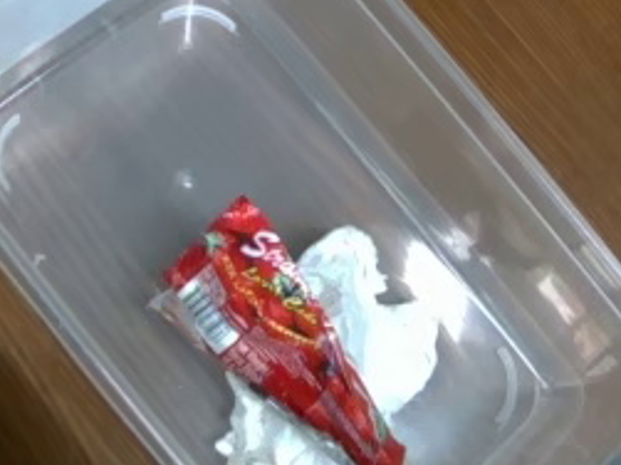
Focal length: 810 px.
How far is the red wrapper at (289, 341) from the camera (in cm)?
34.0
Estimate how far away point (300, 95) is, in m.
0.425
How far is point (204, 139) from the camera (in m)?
0.414
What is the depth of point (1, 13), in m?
0.334
